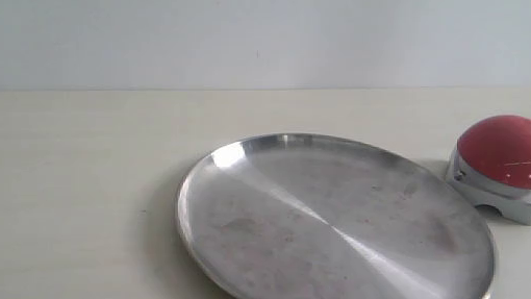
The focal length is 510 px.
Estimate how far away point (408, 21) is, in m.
0.629
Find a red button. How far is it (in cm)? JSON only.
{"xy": [509, 148], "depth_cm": 45.4}
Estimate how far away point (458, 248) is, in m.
0.416
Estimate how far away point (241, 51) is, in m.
0.599
